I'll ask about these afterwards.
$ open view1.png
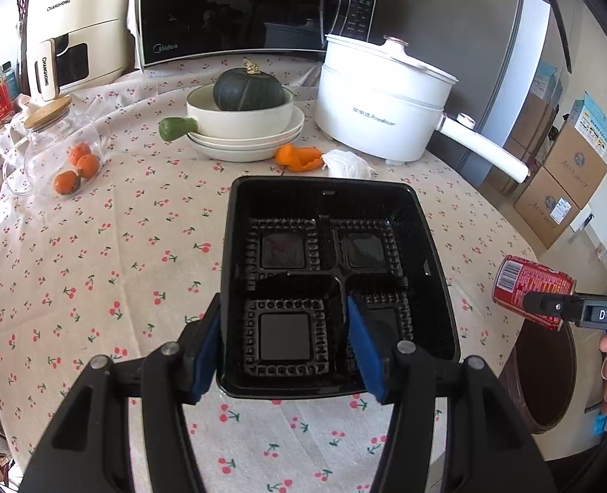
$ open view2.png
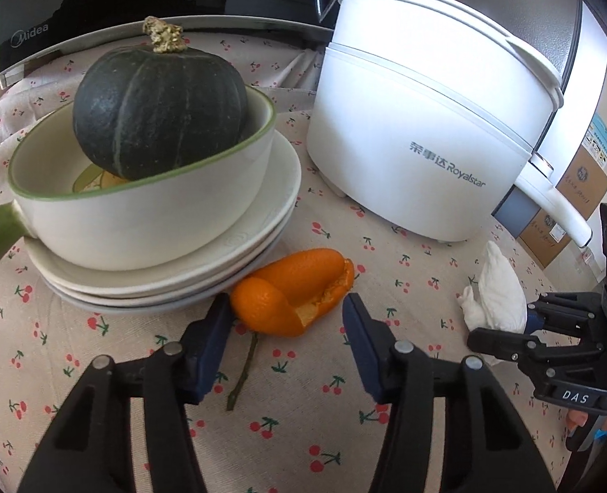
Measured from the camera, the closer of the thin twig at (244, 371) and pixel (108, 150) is pixel (108, 150).
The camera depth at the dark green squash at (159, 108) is 7.4 cm.
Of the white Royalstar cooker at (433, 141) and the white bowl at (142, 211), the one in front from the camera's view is the white bowl.
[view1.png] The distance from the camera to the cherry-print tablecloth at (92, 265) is 18.9 cm.
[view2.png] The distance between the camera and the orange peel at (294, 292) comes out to 11.3 cm.
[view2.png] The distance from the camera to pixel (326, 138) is 18.9 cm.
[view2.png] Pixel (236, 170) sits 8.5 cm from the camera.
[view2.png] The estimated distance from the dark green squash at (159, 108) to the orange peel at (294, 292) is 9.7 cm.
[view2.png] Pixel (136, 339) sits 9.8 cm from the camera.
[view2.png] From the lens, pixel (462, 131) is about 12.2 cm away.
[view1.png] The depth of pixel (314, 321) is 12.5 cm.
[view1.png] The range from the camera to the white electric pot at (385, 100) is 29.5 cm.
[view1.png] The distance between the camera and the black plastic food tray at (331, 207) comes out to 15.0 cm.
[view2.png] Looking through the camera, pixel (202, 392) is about 6.6 cm away.
